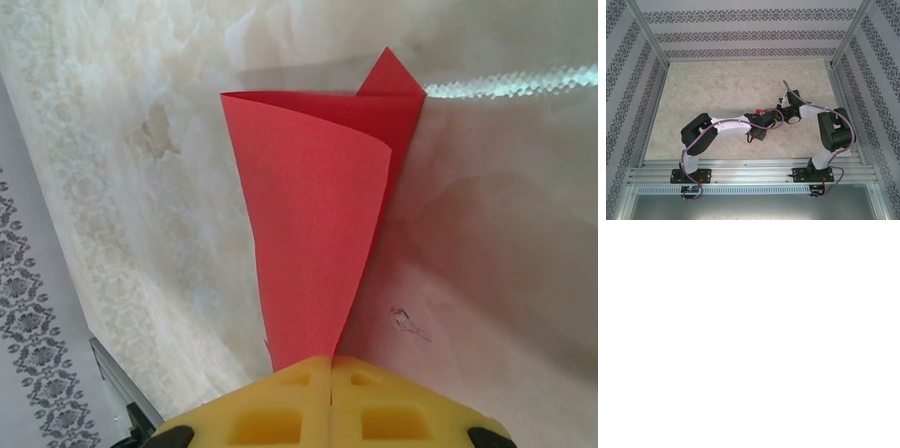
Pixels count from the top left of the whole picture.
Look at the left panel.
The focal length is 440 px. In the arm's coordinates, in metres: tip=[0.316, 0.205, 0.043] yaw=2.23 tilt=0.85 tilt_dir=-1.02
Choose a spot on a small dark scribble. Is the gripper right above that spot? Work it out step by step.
Small dark scribble: pixel (409, 323)
Going straight down, the gripper lands at: (430, 317)
Error right in the picture ≈ -0.006 m
Error up in the picture ≈ -0.005 m
Picture right, in the arm's axes = (cos(yaw), sin(yaw)) = (cos(2.23), sin(2.23)) = (-0.612, 0.790)
Picture up, in the arm's axes = (-sin(yaw), cos(yaw)) = (-0.790, -0.612)
Move = error right * picture right + error up * picture up = -0.006 * (-0.612, 0.790) + (-0.005) * (-0.790, -0.612) = (0.008, -0.002) m
Goal = tip + move = (0.316, 0.205) + (0.008, -0.002) = (0.324, 0.203) m
Distance to move = sqrt(0.008^2 + (-0.002)^2) = 0.008 m
Lined up (within 0.02 m)? 0.008 < 0.02, so yes
